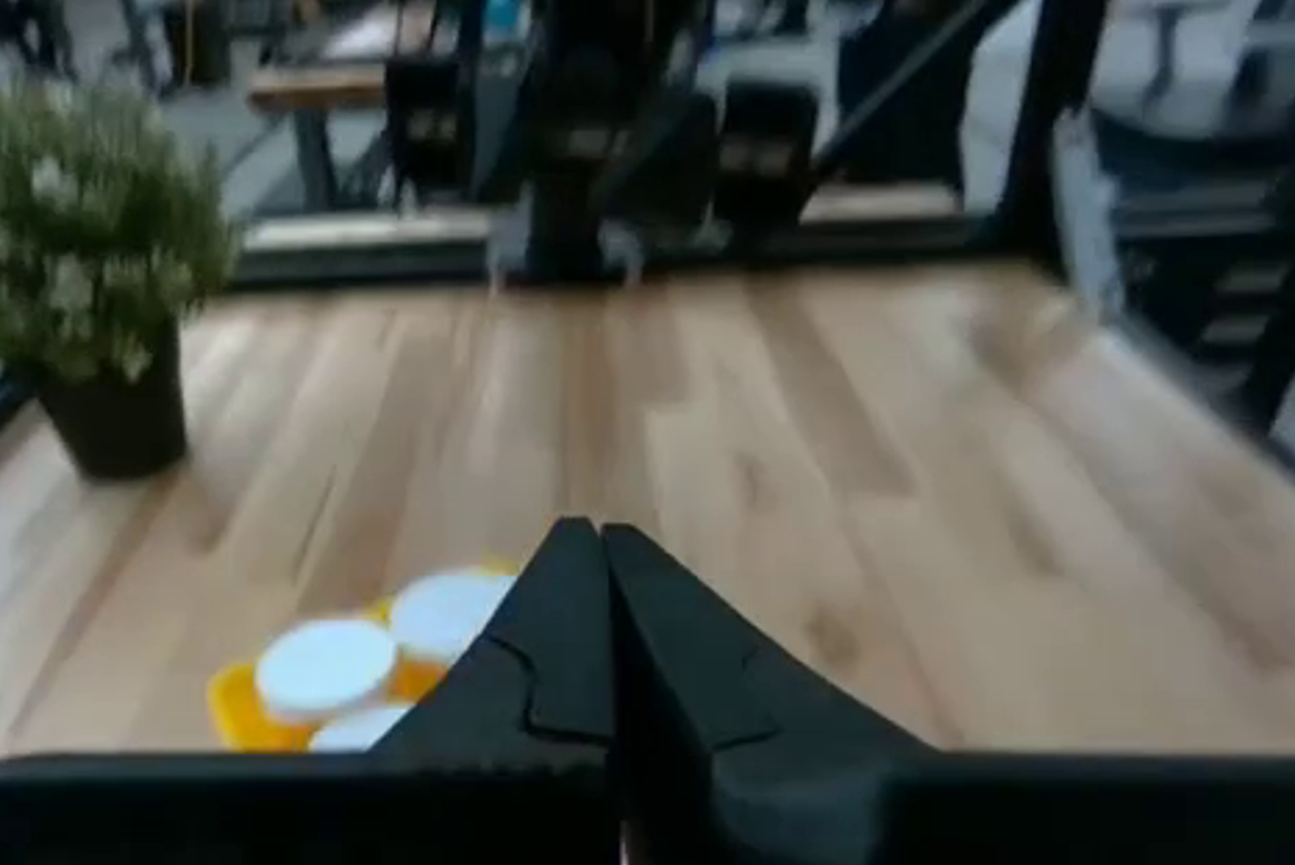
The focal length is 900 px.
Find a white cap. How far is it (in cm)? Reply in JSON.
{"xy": [326, 668], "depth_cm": 27.9}
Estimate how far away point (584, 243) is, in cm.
69.6
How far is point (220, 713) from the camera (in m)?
0.279
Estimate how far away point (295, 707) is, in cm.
26.6
